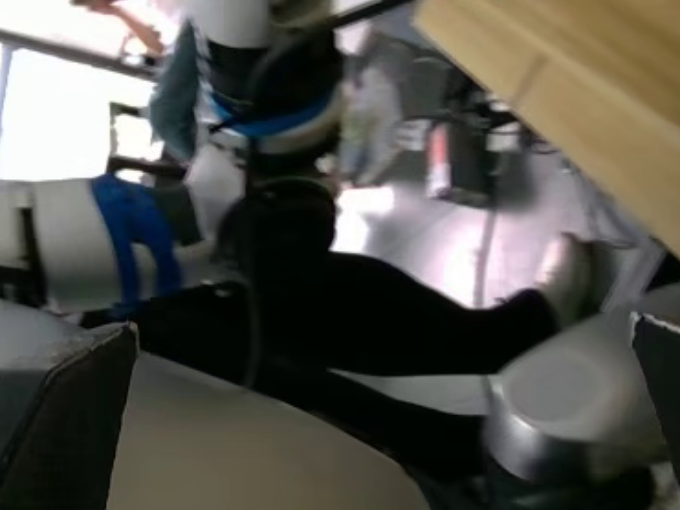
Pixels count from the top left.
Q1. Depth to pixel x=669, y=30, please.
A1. 42.4 cm

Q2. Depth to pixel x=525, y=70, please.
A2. 54.9 cm

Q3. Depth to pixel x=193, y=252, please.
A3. 36.2 cm

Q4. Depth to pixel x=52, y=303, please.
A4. 32.6 cm

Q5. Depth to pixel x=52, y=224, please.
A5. 31.6 cm

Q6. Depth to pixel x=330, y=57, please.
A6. 33.7 cm

